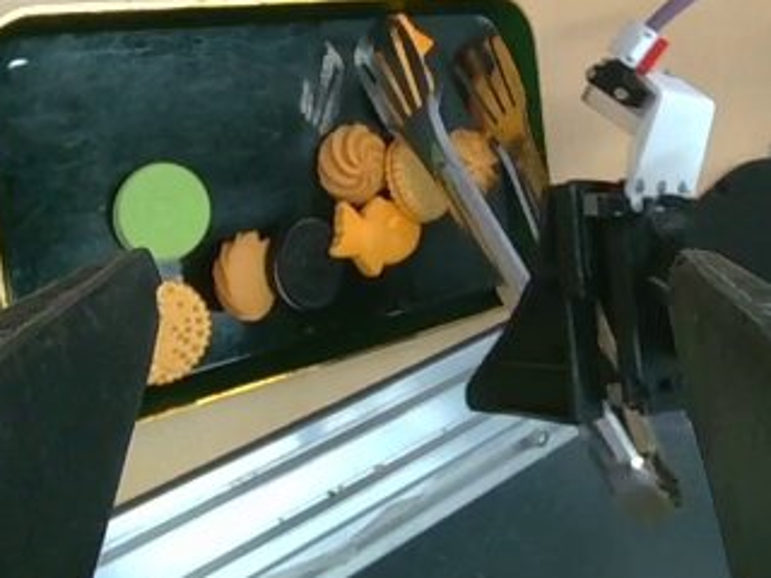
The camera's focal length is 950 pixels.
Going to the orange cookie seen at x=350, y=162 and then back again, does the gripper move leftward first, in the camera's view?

yes

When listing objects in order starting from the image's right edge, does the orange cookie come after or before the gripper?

after

